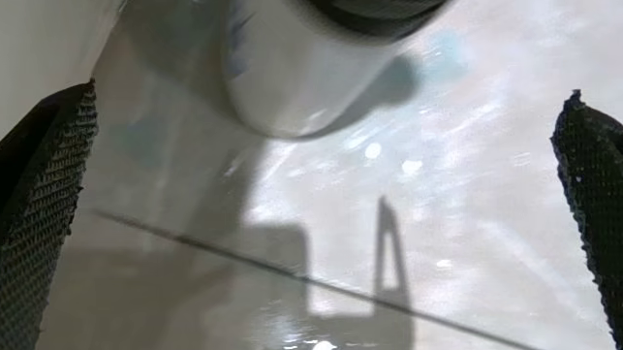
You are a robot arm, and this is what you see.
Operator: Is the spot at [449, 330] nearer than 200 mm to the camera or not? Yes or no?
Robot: no
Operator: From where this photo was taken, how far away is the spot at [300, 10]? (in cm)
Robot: 18.3 cm
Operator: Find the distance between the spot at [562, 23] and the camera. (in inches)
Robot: 13.6 in
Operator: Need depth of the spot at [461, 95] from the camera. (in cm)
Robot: 32.4 cm
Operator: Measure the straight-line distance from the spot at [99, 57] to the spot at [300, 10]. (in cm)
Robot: 13.8 cm
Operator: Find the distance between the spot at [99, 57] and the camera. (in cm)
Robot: 28.2 cm
